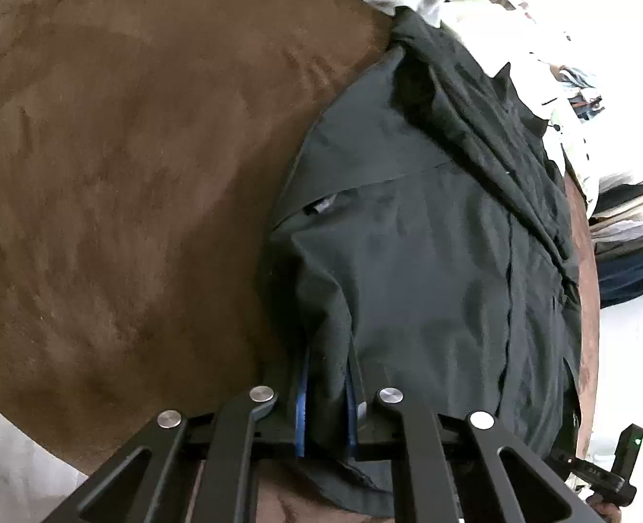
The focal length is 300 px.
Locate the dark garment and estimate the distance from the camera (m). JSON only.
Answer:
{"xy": [425, 254], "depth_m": 0.209}

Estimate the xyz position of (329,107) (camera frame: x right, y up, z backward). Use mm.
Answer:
(6, 111, -194)

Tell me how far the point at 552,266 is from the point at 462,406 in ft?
1.172

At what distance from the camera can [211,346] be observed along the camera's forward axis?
129 millimetres

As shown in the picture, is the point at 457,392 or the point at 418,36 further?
the point at 418,36

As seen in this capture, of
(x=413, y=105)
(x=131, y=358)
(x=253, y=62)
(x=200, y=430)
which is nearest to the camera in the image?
(x=200, y=430)

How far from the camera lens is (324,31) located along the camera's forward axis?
0.262 metres

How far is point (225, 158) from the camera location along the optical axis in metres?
0.159

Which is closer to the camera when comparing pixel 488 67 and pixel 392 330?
pixel 392 330

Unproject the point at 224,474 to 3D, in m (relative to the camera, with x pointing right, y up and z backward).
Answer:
(-0.019, -0.042, -0.045)

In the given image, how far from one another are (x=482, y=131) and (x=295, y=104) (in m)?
0.254

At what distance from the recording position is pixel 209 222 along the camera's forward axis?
0.145m

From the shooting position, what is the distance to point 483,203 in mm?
289

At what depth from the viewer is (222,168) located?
157 mm

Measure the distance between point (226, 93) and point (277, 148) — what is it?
2.25 inches

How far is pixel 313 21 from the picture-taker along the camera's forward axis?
260mm

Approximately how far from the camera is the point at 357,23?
0.309 meters

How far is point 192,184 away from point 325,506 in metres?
0.199
